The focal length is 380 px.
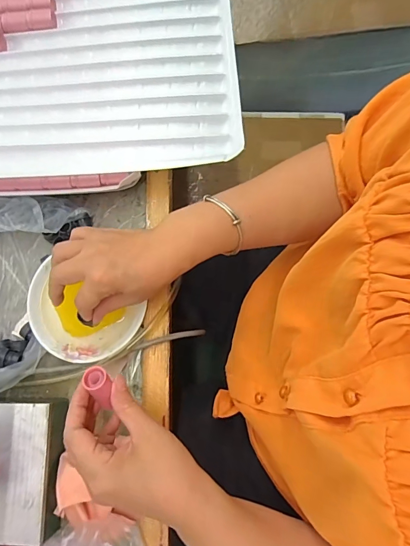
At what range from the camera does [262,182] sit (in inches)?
14.56

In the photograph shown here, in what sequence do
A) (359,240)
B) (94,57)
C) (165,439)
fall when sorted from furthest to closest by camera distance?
(94,57)
(165,439)
(359,240)

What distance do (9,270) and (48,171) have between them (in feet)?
0.46

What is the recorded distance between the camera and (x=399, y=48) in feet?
2.95

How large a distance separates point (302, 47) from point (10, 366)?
84.8 centimetres

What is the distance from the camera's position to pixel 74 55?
460 mm

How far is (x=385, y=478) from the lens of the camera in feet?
0.71

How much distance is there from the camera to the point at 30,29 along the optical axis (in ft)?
1.51

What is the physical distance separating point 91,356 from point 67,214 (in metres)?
0.16

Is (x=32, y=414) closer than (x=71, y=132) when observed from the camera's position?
Yes

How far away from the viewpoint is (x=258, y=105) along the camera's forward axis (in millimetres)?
991

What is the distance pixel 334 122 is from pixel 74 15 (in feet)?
2.13

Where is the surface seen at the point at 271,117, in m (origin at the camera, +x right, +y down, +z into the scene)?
(0.151, -0.371, 0.913)

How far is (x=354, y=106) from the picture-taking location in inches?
42.27

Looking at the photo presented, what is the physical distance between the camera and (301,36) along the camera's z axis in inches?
31.75

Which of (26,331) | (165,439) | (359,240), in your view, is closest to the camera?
(359,240)

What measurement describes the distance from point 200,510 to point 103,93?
43.9cm

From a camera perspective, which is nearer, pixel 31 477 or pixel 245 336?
pixel 31 477

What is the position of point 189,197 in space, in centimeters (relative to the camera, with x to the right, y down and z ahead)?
(-4.0, -17.2, 85.6)

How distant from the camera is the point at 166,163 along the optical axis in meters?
0.41

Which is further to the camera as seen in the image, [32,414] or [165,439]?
[32,414]

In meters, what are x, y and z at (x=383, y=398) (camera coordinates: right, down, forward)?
(0.098, 0.070, 0.233)

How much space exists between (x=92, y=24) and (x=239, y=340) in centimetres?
44.6
